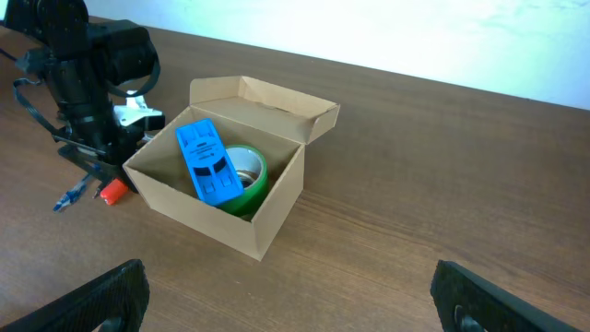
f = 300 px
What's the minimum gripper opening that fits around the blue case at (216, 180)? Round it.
Around 5 centimeters.
